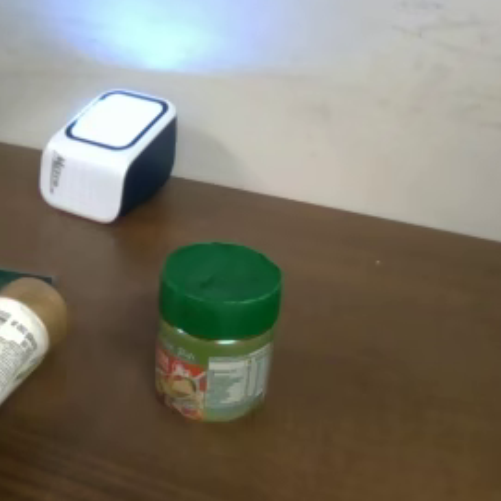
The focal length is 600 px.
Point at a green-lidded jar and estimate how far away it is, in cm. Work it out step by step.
Pixel: (220, 280)
Endpoints: (212, 421), (223, 244)
Size in pixels = √((223 - 212)² + (421 - 244)²) = 177 px
Physical size ≈ 9.9 cm
Distance from the camera = focal length × physical size / size in pixels = 600 × 9.9 / 177 = 33.6 cm
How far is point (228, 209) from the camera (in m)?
0.601
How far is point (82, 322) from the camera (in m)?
0.412
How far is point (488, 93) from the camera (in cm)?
54.8
